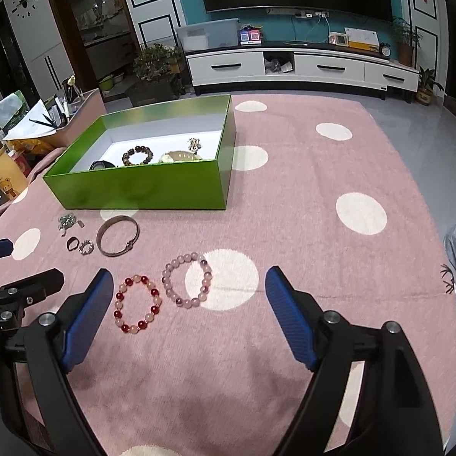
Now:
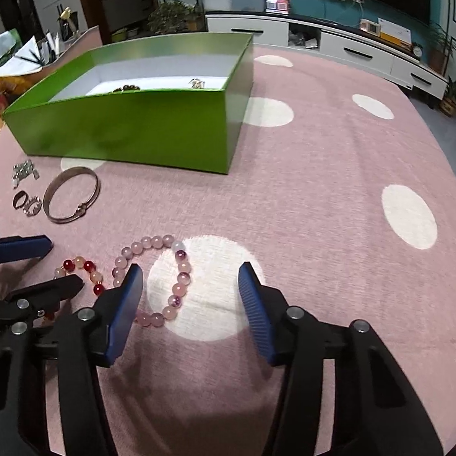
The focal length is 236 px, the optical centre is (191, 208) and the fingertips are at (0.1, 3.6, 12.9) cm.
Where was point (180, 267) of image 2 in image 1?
[204, 269]
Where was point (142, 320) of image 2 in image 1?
[186, 304]
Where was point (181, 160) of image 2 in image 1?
[192, 204]
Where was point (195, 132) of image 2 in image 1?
[201, 185]
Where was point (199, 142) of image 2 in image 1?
[204, 191]
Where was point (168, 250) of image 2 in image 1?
[195, 262]
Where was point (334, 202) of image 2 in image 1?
[299, 215]
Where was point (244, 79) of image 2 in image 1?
[229, 133]
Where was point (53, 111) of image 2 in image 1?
[86, 176]
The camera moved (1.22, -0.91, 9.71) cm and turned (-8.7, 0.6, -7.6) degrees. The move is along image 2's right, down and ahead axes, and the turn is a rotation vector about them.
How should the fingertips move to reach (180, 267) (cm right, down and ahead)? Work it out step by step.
Same point in image 1: (204, 269)
Lens distortion: small
Corrected for the turn = (204, 269) rotated by (8.7, -0.6, 7.6) degrees = (196, 233)
Parallax in y = 233 - 267 = -34 px
Pixels from centre = 233 - 208 = 25 px
Depth = (focal length · move down - pixels from centre · move ahead) / parallax = (236 · (-0.91) - 25 · 9.71) / (-34) = (-214.76 - 242.75) / (-34) = -457.51 / (-34) = 13.5 cm
Right of the camera = (x - centre x) · depth / focal length = (180 - 191) · 13.5 / 236 = -0.6 cm
Down from the camera = (y - centre y) · depth / focal length = (267 - 208) · 13.5 / 236 = 3.4 cm
Offset = (right, down, depth) - fingertips = (-0.6, 3.4, 13.5) - (0.1, 3.6, 12.9) = (-0.7, -0.2, 0.6) cm
Would closing now pinch that exact spot? maybe
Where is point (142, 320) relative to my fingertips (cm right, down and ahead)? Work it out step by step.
Same point in image 1: (186, 304)
Lens distortion: large, but it mostly cancels out here
Corrected for the turn = (186, 304) rotated by (8.7, -0.6, 7.6) degrees = (174, 263)
Parallax in y = 263 - 320 = -57 px
Pixels from centre = 263 - 208 = 55 px
Depth = (focal length · move down - pixels from centre · move ahead) / parallax = (236 · (-0.91) - 55 · 9.71) / (-57) = (-214.76 - 534.05) / (-57) = -748.81 / (-57) = 13.1 cm
Right of the camera ≈ -3.0 cm
Down from the camera ≈ 6.9 cm
Offset = (right, down, depth) - fingertips = (-3.0, 6.9, 13.1) - (0.1, 3.6, 12.9) = (-3.1, 3.3, 0.2) cm
Would closing now pinch that exact spot? no
